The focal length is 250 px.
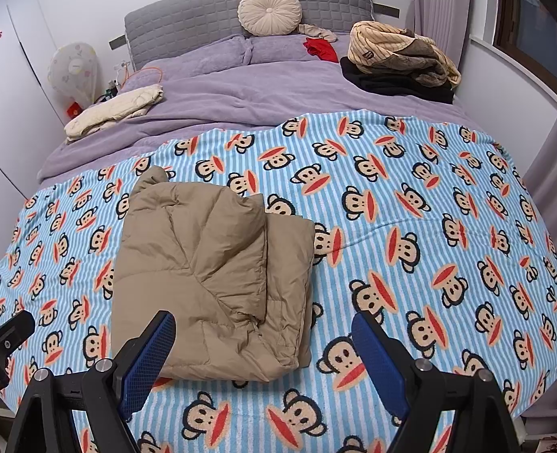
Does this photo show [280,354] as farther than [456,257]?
No

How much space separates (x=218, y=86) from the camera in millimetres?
821

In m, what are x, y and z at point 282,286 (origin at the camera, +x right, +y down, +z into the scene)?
(0.006, 0.073, 0.299)

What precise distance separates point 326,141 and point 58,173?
3.183 ft

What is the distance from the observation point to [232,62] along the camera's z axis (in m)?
1.081

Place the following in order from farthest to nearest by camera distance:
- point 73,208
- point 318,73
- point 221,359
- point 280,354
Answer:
point 318,73
point 73,208
point 280,354
point 221,359

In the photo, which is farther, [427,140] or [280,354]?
[427,140]

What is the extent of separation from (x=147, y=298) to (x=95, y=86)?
220.5 cm

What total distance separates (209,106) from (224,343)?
2.354ft

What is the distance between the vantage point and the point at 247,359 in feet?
0.760

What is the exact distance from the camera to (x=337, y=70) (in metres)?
0.869

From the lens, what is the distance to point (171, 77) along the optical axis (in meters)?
1.074

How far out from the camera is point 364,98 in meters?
0.705

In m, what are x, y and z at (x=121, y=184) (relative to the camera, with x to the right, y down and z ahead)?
(-0.423, -0.124, 0.571)

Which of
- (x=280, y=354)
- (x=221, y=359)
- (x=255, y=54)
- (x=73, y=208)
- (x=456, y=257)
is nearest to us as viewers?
(x=221, y=359)

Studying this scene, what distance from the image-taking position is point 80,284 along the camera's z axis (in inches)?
15.70

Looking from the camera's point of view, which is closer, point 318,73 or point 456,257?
point 456,257

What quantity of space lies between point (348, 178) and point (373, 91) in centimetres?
47.7

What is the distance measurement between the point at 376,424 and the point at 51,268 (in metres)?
0.763

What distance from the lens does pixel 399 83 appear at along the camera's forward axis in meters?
0.716

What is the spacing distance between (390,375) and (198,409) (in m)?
0.314

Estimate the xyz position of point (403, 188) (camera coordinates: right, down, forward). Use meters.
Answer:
(0.268, -0.086, 0.480)

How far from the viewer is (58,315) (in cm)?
35.8
